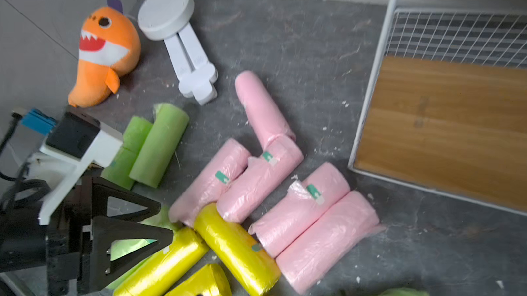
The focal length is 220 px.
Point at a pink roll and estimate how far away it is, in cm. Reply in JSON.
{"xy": [311, 197], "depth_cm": 27.5}
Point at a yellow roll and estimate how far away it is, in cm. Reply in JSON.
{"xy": [247, 260], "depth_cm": 27.0}
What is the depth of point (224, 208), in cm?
29.6
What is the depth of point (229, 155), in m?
0.322
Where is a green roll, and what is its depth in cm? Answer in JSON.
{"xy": [172, 118], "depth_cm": 37.6}
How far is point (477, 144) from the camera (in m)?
0.284
